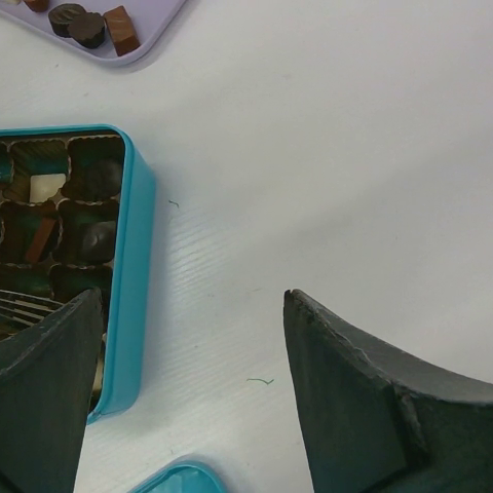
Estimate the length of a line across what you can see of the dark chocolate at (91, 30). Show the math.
Actual span ~ 3.1 cm
Opposite edges: (68, 30), (105, 30)
Span in pixels = 105 - 68 = 37 px
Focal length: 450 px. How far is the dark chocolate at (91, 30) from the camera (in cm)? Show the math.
Depth = focal length * actual span / span in pixels = 450 * 3.1 / 37 = 37.7 cm
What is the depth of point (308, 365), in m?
0.115
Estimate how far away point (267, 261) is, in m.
0.302
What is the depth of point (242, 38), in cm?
35.1
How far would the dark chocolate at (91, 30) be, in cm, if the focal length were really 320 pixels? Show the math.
Depth = focal length * actual span / span in pixels = 320 * 3.1 / 37 = 26.8 cm
